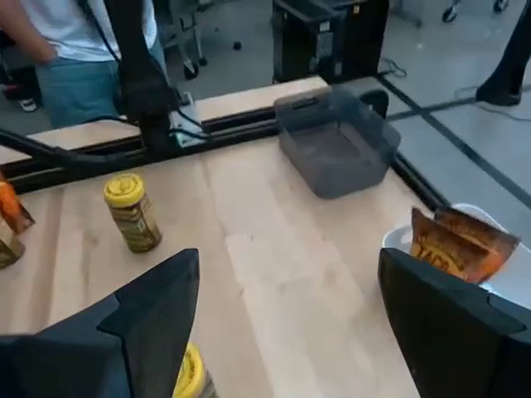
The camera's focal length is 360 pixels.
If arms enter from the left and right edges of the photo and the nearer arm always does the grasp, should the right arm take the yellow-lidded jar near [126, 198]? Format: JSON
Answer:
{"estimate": "no"}
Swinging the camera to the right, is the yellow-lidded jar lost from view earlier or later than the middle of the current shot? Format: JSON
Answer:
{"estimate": "earlier"}
